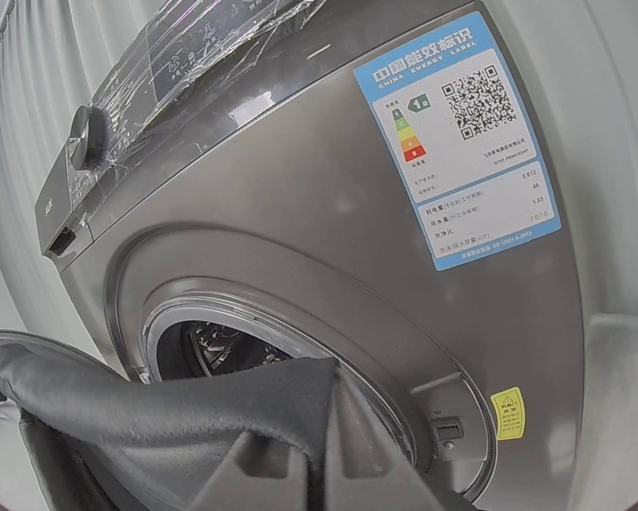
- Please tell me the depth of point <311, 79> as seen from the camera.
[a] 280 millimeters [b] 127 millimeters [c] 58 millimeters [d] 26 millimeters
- [b]
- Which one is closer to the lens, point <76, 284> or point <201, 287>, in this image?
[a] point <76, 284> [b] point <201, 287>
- [b]
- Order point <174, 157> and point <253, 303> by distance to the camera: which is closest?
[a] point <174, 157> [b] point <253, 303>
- [a]
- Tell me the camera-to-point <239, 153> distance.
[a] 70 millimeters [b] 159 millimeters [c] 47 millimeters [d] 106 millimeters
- [b]
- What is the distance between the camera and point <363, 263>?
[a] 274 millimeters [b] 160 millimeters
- [b]
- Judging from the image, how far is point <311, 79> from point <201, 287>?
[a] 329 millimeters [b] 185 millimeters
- [b]
